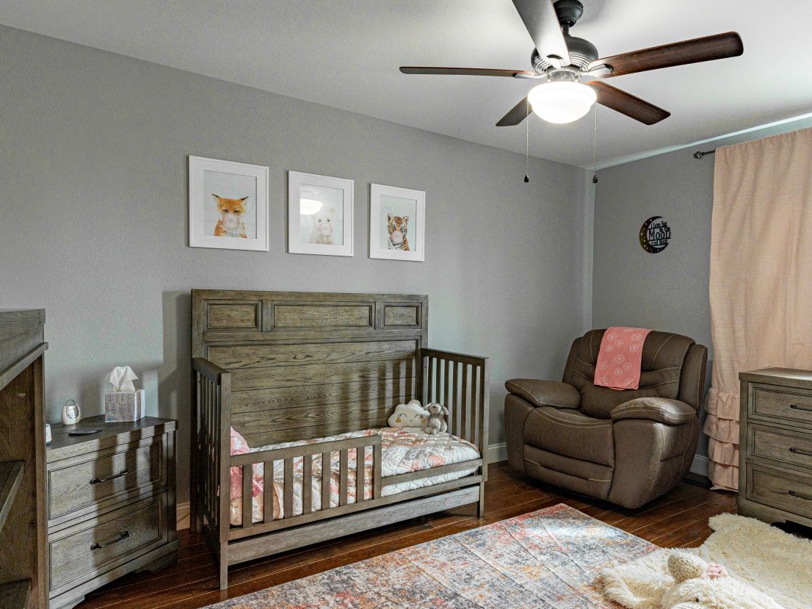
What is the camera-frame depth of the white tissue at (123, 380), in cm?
251.2
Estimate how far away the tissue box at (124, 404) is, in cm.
246.5
